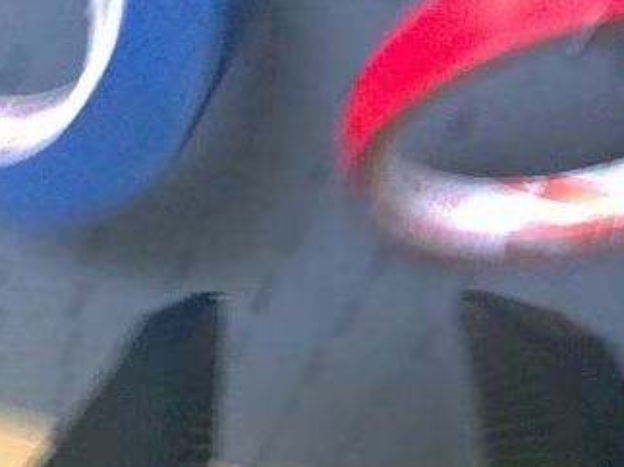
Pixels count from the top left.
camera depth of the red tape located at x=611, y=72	14.8 cm
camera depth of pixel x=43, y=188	15.2 cm
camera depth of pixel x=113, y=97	13.7 cm
